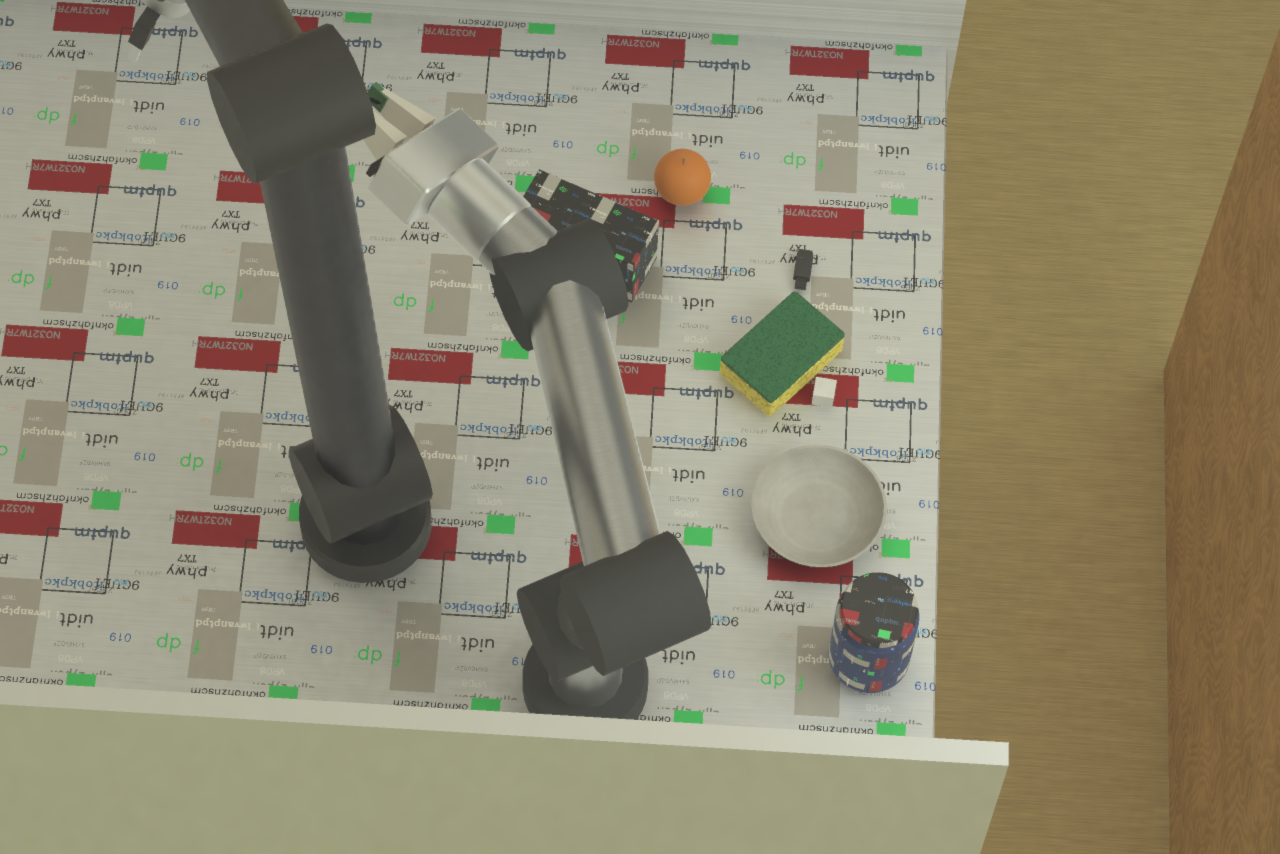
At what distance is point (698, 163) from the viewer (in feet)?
11.93

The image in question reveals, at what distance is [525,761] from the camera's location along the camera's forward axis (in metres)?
2.85

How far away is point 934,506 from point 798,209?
37.1cm

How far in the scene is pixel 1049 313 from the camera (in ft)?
14.70

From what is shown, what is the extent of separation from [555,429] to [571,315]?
118 millimetres

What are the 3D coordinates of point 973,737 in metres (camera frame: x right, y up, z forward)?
(0.406, -0.378, 4.214)

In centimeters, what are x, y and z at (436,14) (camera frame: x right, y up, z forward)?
(-22.1, 44.9, 376.7)

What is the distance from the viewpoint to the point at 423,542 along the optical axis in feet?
11.37

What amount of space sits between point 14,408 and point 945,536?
1300 mm

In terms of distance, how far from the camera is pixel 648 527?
304.4 centimetres

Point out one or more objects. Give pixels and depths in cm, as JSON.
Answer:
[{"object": "jar", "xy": [873, 632], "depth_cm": 332.0}, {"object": "plug", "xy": [803, 268], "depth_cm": 363.0}]

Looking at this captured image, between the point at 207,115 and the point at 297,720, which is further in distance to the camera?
the point at 207,115

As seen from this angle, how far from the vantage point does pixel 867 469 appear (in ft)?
11.50

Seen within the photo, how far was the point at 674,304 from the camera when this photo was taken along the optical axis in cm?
361.8

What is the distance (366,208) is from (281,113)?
819mm

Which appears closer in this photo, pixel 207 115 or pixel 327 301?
pixel 327 301

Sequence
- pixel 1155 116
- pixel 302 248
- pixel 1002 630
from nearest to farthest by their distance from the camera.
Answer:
pixel 302 248 < pixel 1002 630 < pixel 1155 116

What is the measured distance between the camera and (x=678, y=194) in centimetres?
363.3
